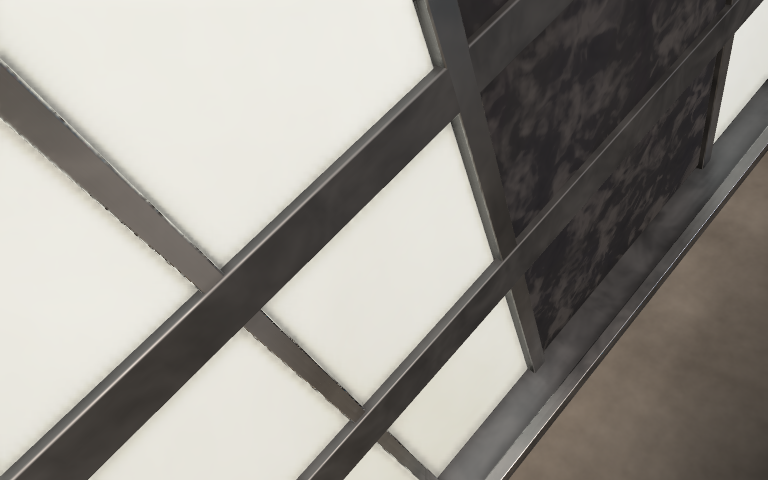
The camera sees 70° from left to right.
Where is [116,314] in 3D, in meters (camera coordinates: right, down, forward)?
(-0.137, 0.038, 0.278)

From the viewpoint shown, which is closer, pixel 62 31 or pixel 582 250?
pixel 62 31

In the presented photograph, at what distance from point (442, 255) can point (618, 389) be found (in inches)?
47.91

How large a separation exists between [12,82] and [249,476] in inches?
12.81

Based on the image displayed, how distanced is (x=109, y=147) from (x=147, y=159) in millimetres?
18

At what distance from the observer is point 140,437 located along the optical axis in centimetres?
32.6

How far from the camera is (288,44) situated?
0.28 metres

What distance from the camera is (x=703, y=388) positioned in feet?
4.57

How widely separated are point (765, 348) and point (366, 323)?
140.5cm

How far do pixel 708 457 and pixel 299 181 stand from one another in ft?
4.60

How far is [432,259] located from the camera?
453 millimetres

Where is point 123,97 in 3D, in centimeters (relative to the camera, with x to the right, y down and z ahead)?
(-11.2, -6.1, 23.3)

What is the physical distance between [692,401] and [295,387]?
1331mm

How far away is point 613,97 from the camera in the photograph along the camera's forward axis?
537 millimetres

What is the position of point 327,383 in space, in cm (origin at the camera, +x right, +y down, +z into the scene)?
(-4.4, 11.1, 42.1)

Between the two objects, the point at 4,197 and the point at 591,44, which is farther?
the point at 591,44

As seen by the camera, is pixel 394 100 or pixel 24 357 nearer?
pixel 24 357

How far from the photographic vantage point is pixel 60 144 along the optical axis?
22.0 cm

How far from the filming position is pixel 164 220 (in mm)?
266

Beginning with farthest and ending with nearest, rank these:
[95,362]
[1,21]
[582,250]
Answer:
[582,250]
[95,362]
[1,21]

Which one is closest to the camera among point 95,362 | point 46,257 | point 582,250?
point 46,257

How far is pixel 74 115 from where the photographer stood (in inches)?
8.81

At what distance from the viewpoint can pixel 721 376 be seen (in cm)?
139.5
